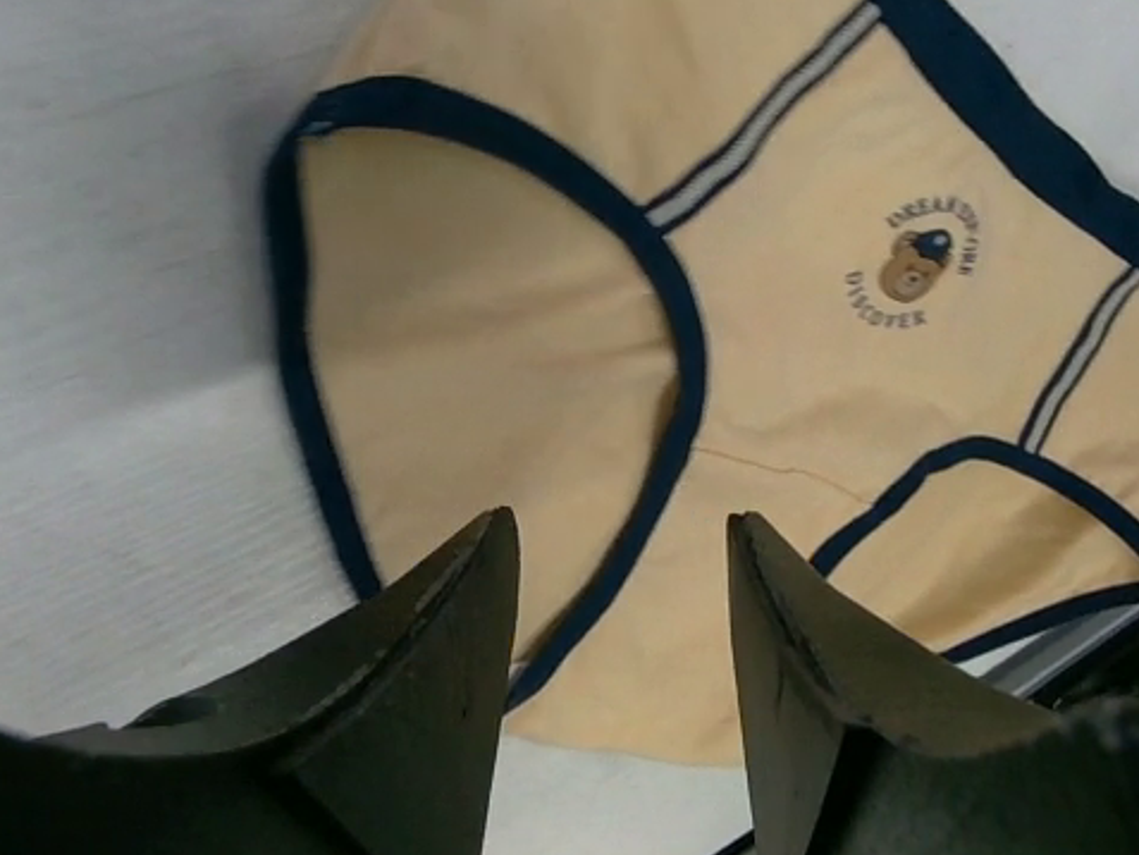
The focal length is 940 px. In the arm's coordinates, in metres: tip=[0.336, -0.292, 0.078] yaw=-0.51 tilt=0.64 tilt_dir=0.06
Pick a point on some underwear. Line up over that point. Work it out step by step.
Underwear: pixel (674, 228)
Spot straight below the gripper: (475, 363)
Error right in the image ≈ 0.047 m
Error up in the image ≈ 0.021 m
Image right, in the arm's axes = (cos(yaw), sin(yaw)) = (cos(-0.51), sin(-0.51)) = (0.873, -0.488)
Image up, in the arm's axes = (-sin(yaw), cos(yaw)) = (0.488, 0.873)
Move = error right × image right + error up × image up = 0.047 × (0.873, -0.488) + 0.021 × (0.488, 0.873) = (0.051, -0.005) m
Goal = tip + move = (0.336, -0.292) + (0.051, -0.005) = (0.387, -0.297) m
Distance to move = √(0.051² + (-0.005)²) = 0.051 m
Already lined up (within 0.02 m)? 0.051 ≥ 0.02, so no
